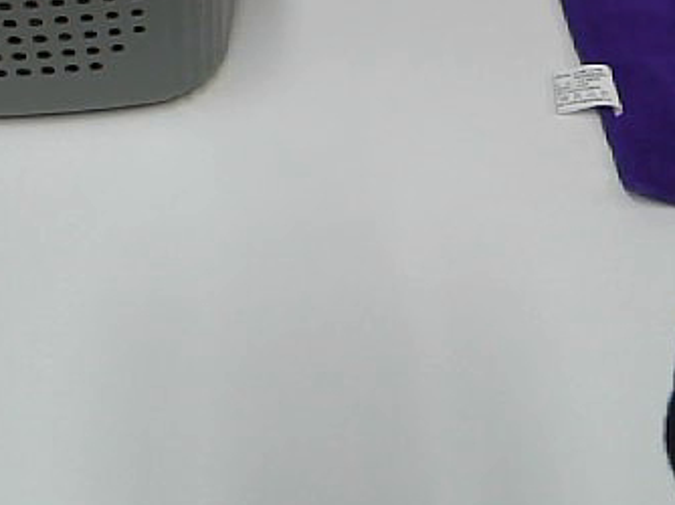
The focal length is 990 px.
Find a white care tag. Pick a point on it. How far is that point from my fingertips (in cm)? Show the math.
Where the fingertips would meet: pixel (274, 379), depth ≈ 12.1 cm
White care tag: pixel (583, 89), depth ≈ 46.8 cm
Ahead = object depth − fingertip depth = 46.8 − 12.1 = 34.7 cm
Right of the fingertips ≈ 14.4 cm
Down from the fingertips ≈ -4.5 cm
Distance = √(ahead² + right² + down²) = √(34.7² + 14.4² + (-4.5)²) = 37.8 cm
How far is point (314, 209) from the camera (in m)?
0.426
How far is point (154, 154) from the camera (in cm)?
44.2
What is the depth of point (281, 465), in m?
0.356
